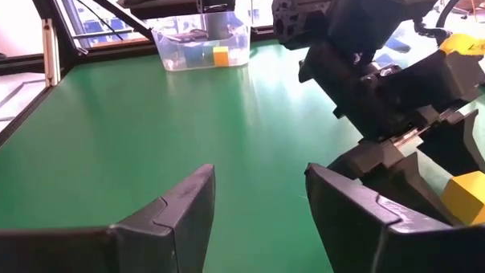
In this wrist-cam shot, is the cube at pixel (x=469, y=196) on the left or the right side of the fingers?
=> right
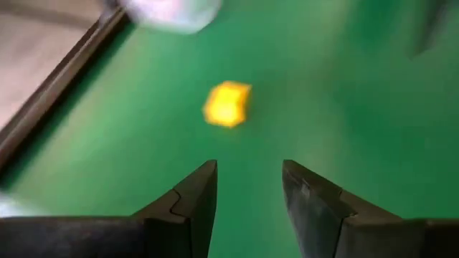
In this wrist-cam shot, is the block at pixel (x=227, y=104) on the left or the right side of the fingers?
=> left
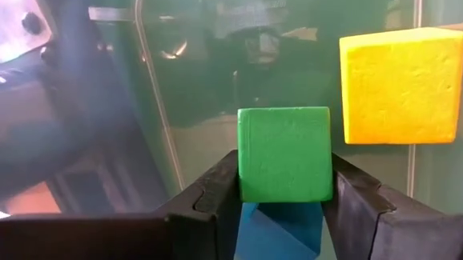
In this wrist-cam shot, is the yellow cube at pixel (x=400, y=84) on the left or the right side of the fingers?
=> right
